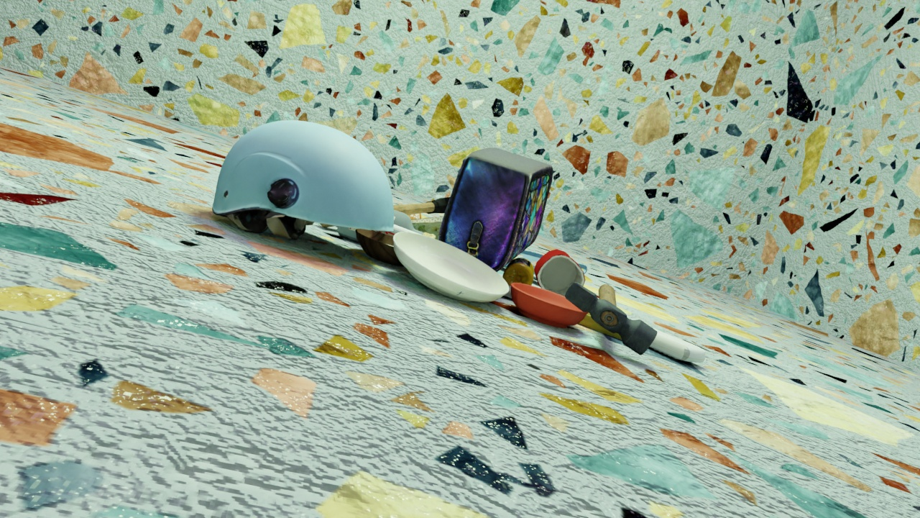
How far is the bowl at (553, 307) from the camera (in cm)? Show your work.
Edge pixels: (510, 292), (584, 317)
True span ≈ 11.6 cm
Span in the image = √((584 - 510)² + (317 - 292)²) = 78 px
Focal length ≈ 660 px
Distance from the camera = focal length × true span / span in the image = 660 × 11.6 / 78 = 98.2 cm
